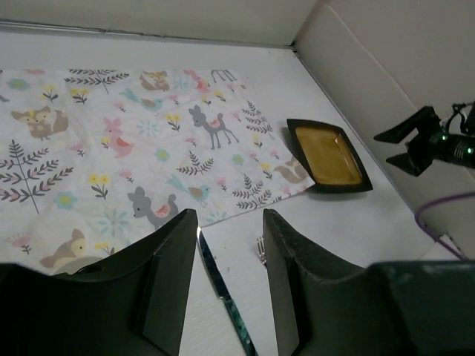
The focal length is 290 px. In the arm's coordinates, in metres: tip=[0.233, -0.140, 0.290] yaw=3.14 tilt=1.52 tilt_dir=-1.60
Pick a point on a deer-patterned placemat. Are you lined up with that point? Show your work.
Deer-patterned placemat: pixel (109, 150)
Going straight down, the gripper lands at: (141, 316)
Offset right in the image ~ -0.092 m
Offset up in the image ~ 0.233 m
Image right, in the arm's axes = (cos(yaw), sin(yaw)) = (cos(3.14), sin(3.14)) = (-1.000, 0.002)
Image up, in the arm's axes = (-sin(yaw), cos(yaw)) = (-0.002, -1.000)
Move = offset right * image right + offset up * image up = -0.092 * (-1.000, 0.002) + 0.233 * (-0.002, -1.000) = (0.092, -0.233) m
Target = tip + move = (0.233, -0.140) + (0.092, -0.233) = (0.325, -0.373) m
Distance to move = sqrt(0.092**2 + (-0.233)**2) = 0.251 m
Lined up (within 0.02 m)? 0.251 >= 0.02, so no
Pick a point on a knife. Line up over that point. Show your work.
Knife: pixel (221, 291)
Going straight down, the gripper lands at: (141, 316)
Offset right in the image ~ 0.106 m
Offset up in the image ~ 0.042 m
Image right, in the arm's axes = (cos(yaw), sin(yaw)) = (cos(3.14), sin(3.14)) = (-1.000, 0.002)
Image up, in the arm's axes = (-sin(yaw), cos(yaw)) = (-0.002, -1.000)
Move = offset right * image right + offset up * image up = 0.106 * (-1.000, 0.002) + 0.042 * (-0.002, -1.000) = (-0.106, -0.042) m
Target = tip + move = (0.233, -0.140) + (-0.106, -0.042) = (0.127, -0.182) m
Distance to move = sqrt((-0.106)**2 + (-0.042)**2) = 0.114 m
Lined up to begin with (within 0.02 m)? 0.114 >= 0.02, so no
